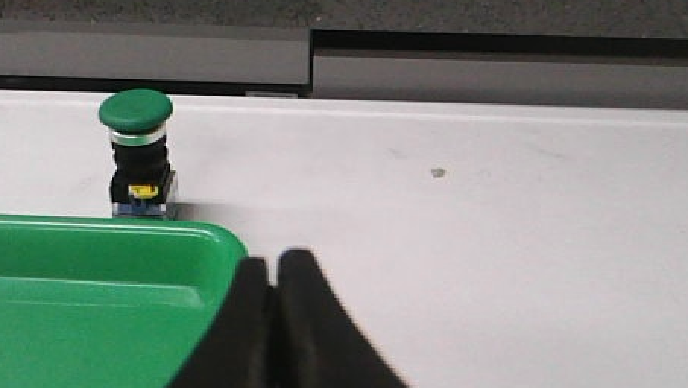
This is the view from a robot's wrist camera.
**Which side would I find the green button at (135, 148) on relative to my fingers, left or right? Answer in JSON.**
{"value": "left"}

**Along the direction of approach, how far does the green button at (135, 148) lie ahead of the tips in millimetres? Answer in JSON.**
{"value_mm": 252}

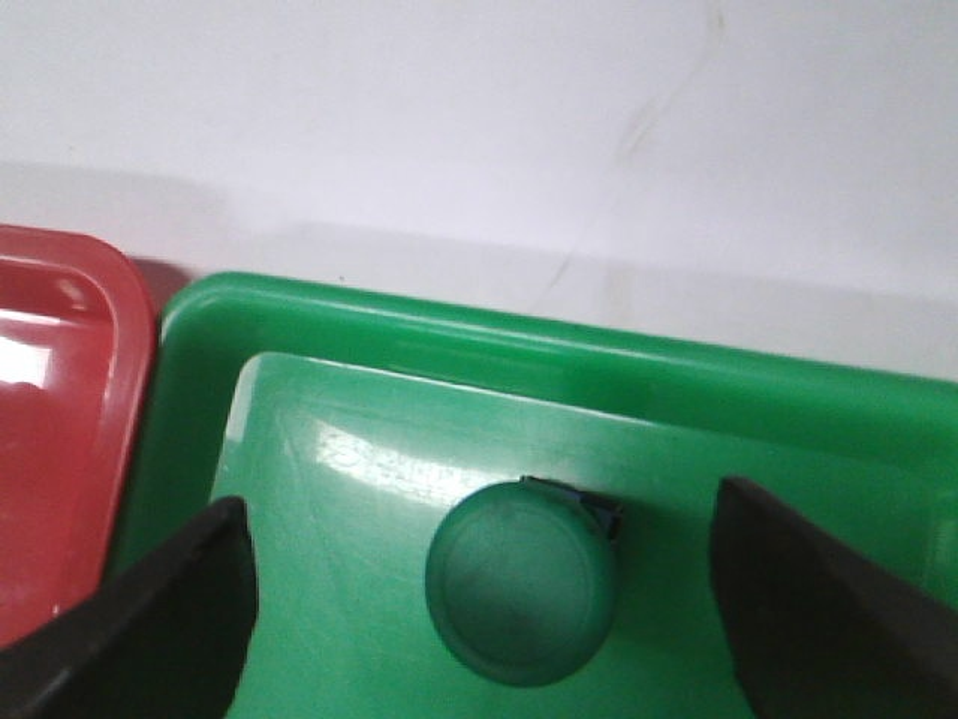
**Along the direction of approach, how far does the green cap at (524, 581) lie ahead of the tips in millimetres? Answer in JSON.**
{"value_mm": 21}

